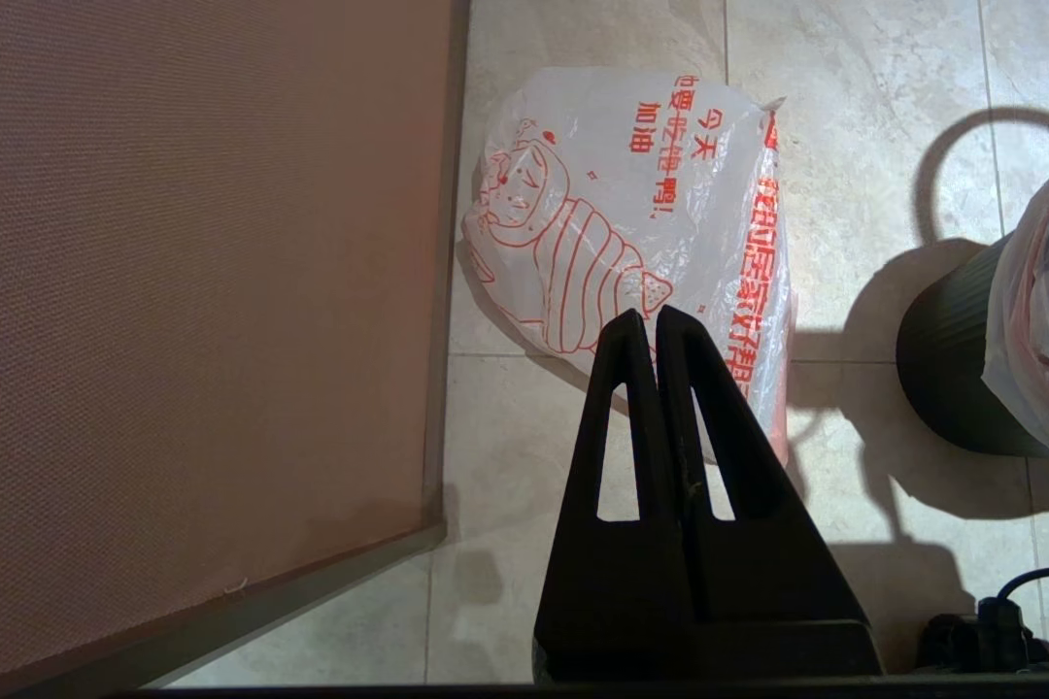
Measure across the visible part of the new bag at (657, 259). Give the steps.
Real size: about 29.4 cm
Endpoints: (467, 248), (787, 268)
Apparent size = sqrt((787 - 467)^2 + (268 - 248)^2) = 321 px
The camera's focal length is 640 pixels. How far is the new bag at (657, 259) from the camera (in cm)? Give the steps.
Distance = focal length * real size / apparent size = 640 * 29.4 / 321 = 58.6 cm
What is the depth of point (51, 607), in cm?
22.4
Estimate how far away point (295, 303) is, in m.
0.365
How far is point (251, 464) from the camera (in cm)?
33.1
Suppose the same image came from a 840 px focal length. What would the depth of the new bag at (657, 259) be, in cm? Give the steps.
Distance = focal length * real size / apparent size = 840 * 29.4 / 321 = 76.9 cm
